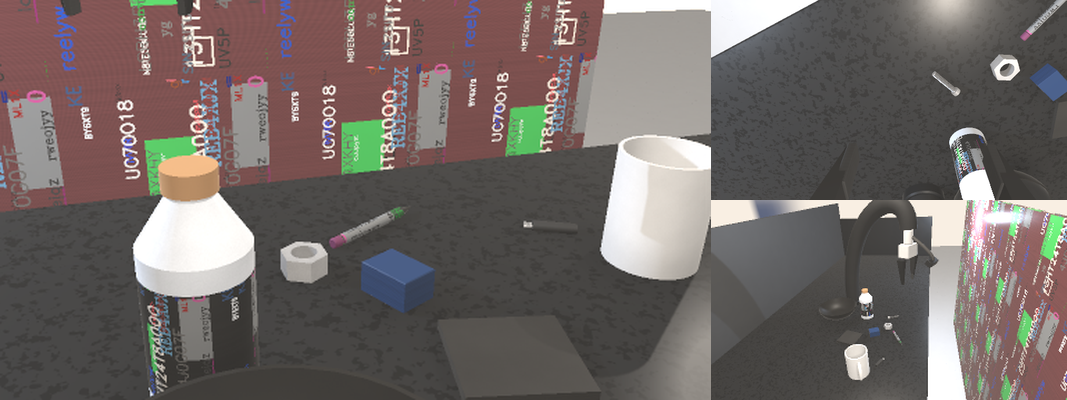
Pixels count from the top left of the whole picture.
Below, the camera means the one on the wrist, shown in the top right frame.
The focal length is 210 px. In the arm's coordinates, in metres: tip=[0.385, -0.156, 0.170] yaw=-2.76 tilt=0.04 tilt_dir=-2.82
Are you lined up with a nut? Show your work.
Nut: at (1007, 72)
Going straight down, the gripper lands at: (913, 47)
Offset right in the picture ≈ 0.135 m
Offset up in the picture ≈ -0.034 m
Picture right, in the arm's axes = (cos(yaw), sin(yaw)) = (cos(-2.76), sin(-2.76)) = (-0.928, -0.372)
Picture up, in the arm's axes = (-sin(yaw), cos(yaw)) = (0.372, -0.928)
Move = offset right × picture right + offset up × picture up = 0.135 × (-0.928, -0.372) + (-0.034) × (0.372, -0.928) = (-0.138, -0.019) m
New position = tip + move = (0.385, -0.156) + (-0.138, -0.019) = (0.247, -0.175) m
Distance to move = √((-0.138)² + (-0.019)²) = 0.139 m
Lined up (within 0.02 m)? 0.139 ≥ 0.02, so no
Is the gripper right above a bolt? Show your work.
Bolt: at (946, 84)
Going straight down, the gripper lands at: (913, 47)
Offset right in the picture ≈ 0.050 m
Offset up in the picture ≈ -0.053 m
Picture right, in the arm's axes = (cos(yaw), sin(yaw)) = (cos(-2.76), sin(-2.76)) = (-0.928, -0.372)
Picture up, in the arm's axes = (-sin(yaw), cos(yaw)) = (0.372, -0.928)
Move = offset right × picture right + offset up × picture up = 0.050 × (-0.928, -0.372) + (-0.053) × (0.372, -0.928) = (-0.066, 0.031) m
New position = tip + move = (0.385, -0.156) + (-0.066, 0.031) = (0.319, -0.125) m
Distance to move = √((-0.066)² + 0.031²) = 0.073 m
Lined up (within 0.02 m)? 0.073 ≥ 0.02, so no
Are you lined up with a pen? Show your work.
Pen: at (1055, 6)
Going straight down, the gripper lands at: (913, 47)
Offset right in the picture ≈ 0.174 m
Offset up in the picture ≈ 0.056 m
Picture right, in the arm's axes = (cos(yaw), sin(yaw)) = (cos(-2.76), sin(-2.76)) = (-0.928, -0.372)
Picture up, in the arm's axes = (-sin(yaw), cos(yaw)) = (0.372, -0.928)
Move = offset right × picture right + offset up × picture up = 0.174 × (-0.928, -0.372) + 0.056 × (0.372, -0.928) = (-0.141, -0.117) m
New position = tip + move = (0.385, -0.156) + (-0.141, -0.117) = (0.244, -0.273) m
Distance to move = √((-0.141)² + (-0.117)²) = 0.183 m
Lined up (within 0.02 m)? 0.183 ≥ 0.02, so no
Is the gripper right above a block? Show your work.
Block: at (1051, 82)
Going straight down, the gripper lands at: (913, 47)
Offset right in the picture ≈ 0.194 m
Offset up in the picture ≈ -0.041 m
Picture right, in the arm's axes = (cos(yaw), sin(yaw)) = (cos(-2.76), sin(-2.76)) = (-0.928, -0.372)
Picture up, in the arm's axes = (-sin(yaw), cos(yaw)) = (0.372, -0.928)
Move = offset right × picture right + offset up × picture up = 0.194 × (-0.928, -0.372) + (-0.041) × (0.372, -0.928) = (-0.195, -0.034) m
New position = tip + move = (0.385, -0.156) + (-0.195, -0.034) = (0.190, -0.190) m
Distance to move = √((-0.195)² + (-0.034)²) = 0.198 m
Lined up (within 0.02 m)? 0.198 ≥ 0.02, so no
